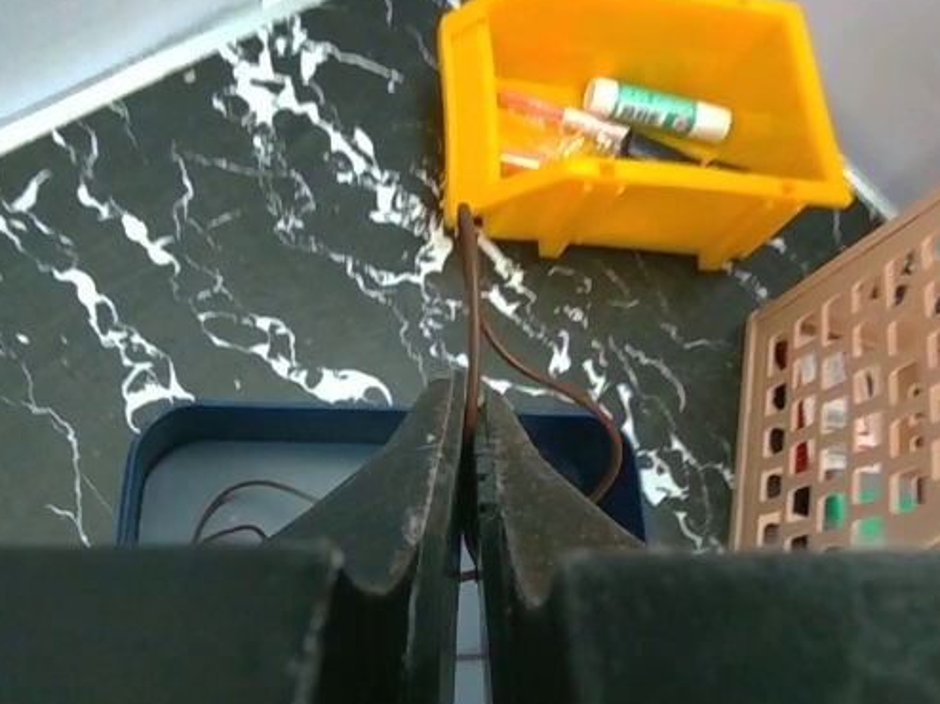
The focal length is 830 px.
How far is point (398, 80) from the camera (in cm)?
43.3
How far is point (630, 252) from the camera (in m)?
0.427
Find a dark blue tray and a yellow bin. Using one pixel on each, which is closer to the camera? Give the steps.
Dark blue tray: pixel (215, 444), depth ≈ 32.9 cm
Yellow bin: pixel (579, 19), depth ≈ 41.5 cm
Comparison: 32.9 < 41.5
Answer: dark blue tray
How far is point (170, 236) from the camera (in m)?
0.364
